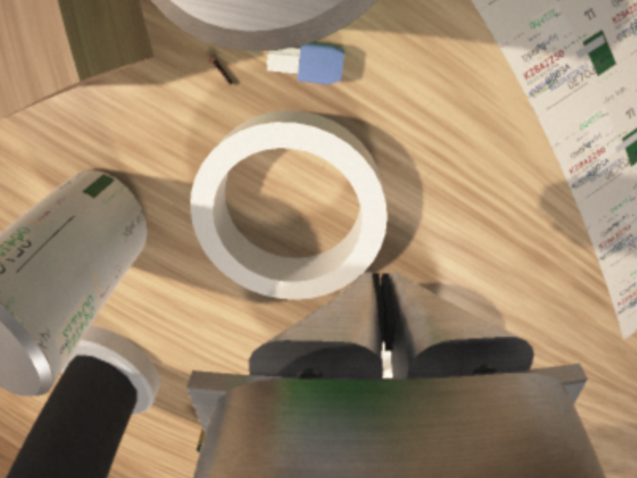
1. How far ahead, along the approach direction, is the bolt at pixel (x=220, y=67) from the gripper fingers?
Approximately 0.099 meters
2. Is the plug at pixel (x=308, y=62) within 0.04 meters of the gripper's line of approach?
Nope
3. Relative to the gripper, how far over to the left or right is the can at pixel (x=43, y=281)?
Left 0.136 meters
4. Could you estimate how far the roll of tape at pixel (x=269, y=265) is from the fingertips of the gripper?
Approximately 0.118 meters
